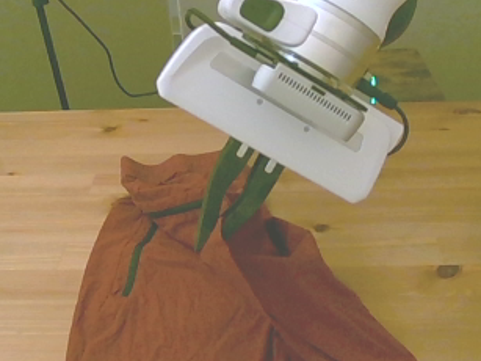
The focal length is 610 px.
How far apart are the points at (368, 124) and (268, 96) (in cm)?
8.9
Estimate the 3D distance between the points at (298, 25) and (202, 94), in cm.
9.2
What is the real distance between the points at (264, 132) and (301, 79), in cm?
5.3
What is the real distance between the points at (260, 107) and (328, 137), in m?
0.063
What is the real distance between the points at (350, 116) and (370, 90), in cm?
3.2
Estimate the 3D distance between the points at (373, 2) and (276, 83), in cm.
9.8
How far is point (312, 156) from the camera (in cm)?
50.9
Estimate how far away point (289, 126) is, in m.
0.502
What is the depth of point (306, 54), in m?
0.470
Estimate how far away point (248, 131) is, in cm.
49.7
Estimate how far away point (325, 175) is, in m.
0.514
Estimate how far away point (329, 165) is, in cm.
51.3
